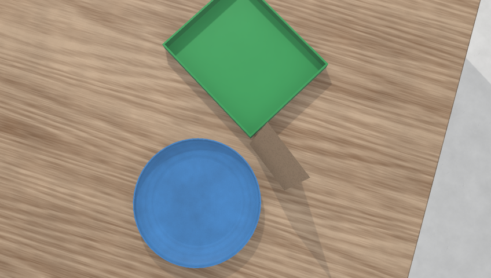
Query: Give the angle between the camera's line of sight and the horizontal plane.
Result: ~83 degrees.
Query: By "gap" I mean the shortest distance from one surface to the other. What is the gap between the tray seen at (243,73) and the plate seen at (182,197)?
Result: ~2.7 cm.
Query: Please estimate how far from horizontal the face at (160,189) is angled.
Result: ~0 degrees.
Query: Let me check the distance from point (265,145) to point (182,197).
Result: ~13.8 cm.
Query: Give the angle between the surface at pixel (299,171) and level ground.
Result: ~73 degrees.
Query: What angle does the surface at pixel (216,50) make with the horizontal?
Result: ~0 degrees.
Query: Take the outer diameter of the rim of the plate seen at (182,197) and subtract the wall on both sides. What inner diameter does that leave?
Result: ~16.8 cm.
